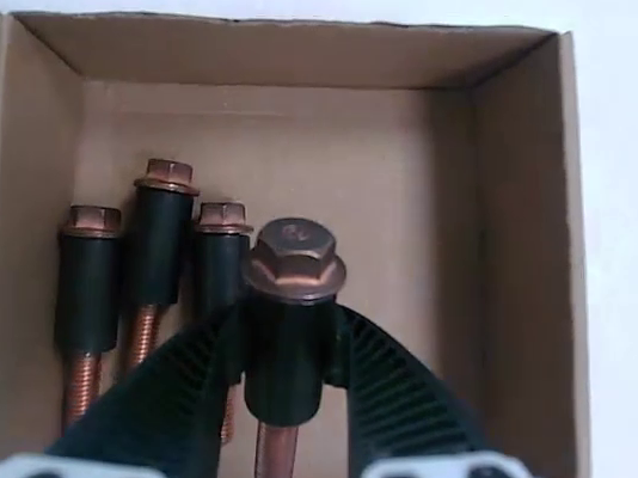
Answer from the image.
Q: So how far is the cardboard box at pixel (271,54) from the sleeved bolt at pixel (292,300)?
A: I get 3.1 in.
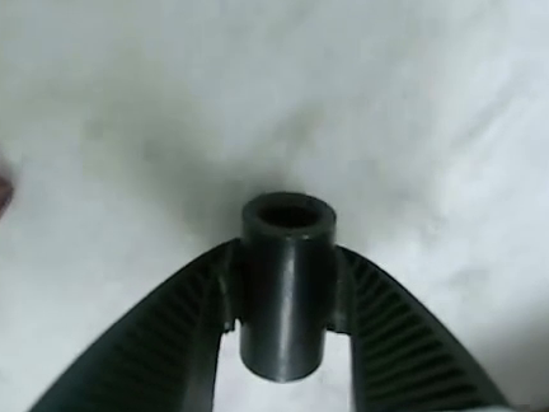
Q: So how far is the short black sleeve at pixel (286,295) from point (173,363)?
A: I get 1.0 in.
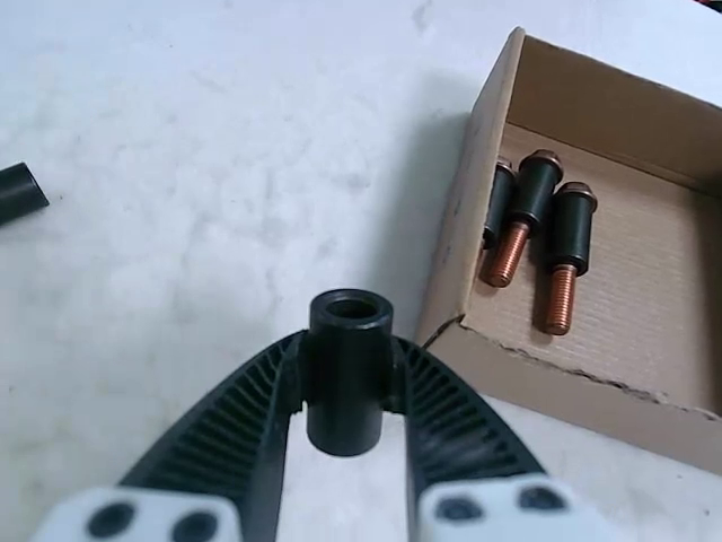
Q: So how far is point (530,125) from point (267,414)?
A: I get 8.5 in.
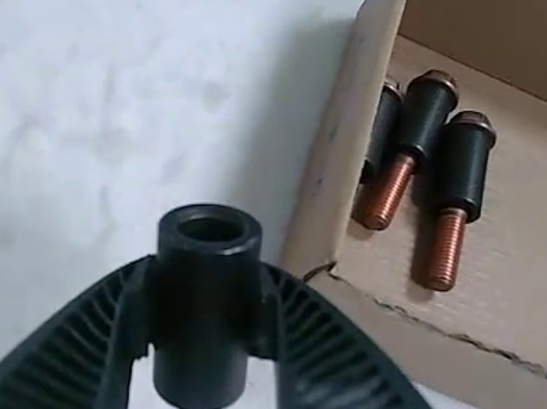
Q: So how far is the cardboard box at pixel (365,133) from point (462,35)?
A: I get 4.3 in.
